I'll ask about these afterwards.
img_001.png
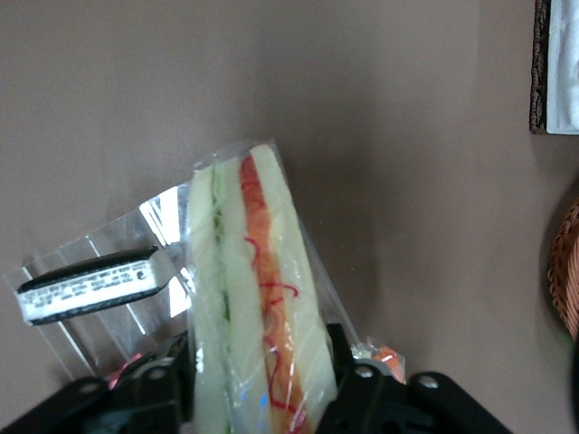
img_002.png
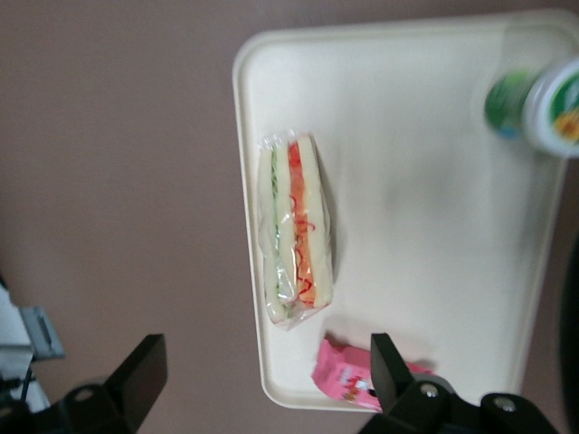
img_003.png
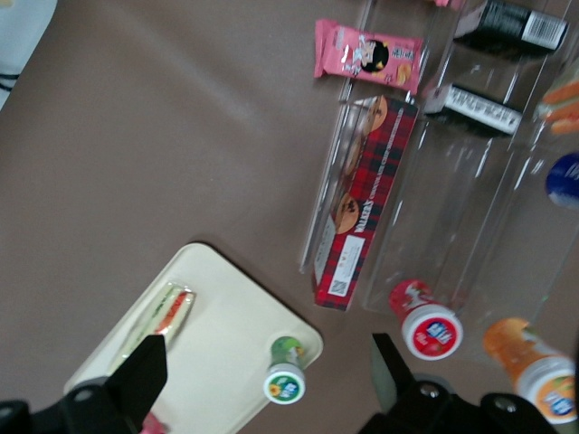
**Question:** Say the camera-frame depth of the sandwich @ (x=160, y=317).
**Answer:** 0.503 meters

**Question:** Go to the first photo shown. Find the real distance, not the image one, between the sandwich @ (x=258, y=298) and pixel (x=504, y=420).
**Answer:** 0.454 meters

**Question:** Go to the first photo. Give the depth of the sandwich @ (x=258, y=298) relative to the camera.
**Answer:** 0.129 meters

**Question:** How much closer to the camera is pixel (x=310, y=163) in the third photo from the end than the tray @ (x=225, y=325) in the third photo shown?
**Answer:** 0.185 meters

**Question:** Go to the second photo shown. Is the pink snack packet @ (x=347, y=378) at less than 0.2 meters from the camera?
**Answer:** no

